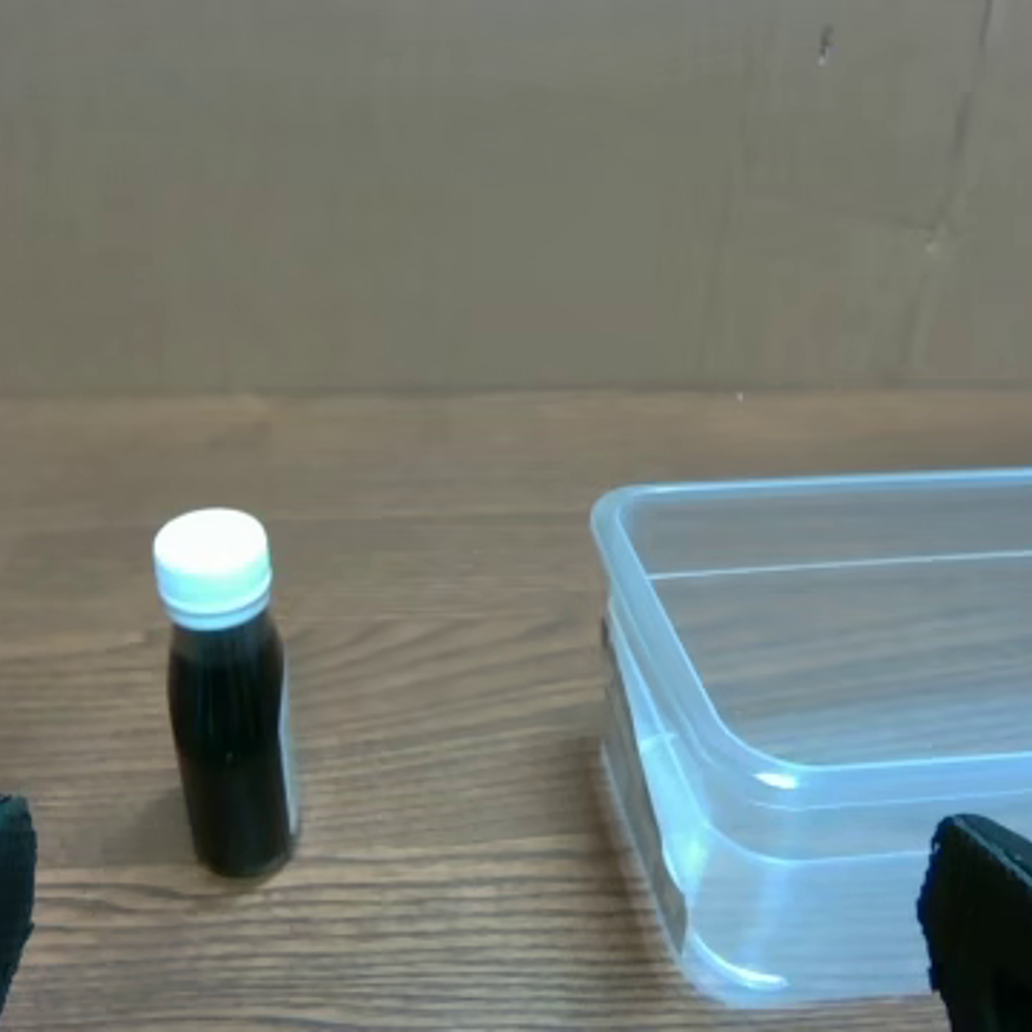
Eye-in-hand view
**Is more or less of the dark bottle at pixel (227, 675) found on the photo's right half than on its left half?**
Less.

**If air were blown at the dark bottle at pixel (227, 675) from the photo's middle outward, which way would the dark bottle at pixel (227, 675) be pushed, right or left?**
Left.

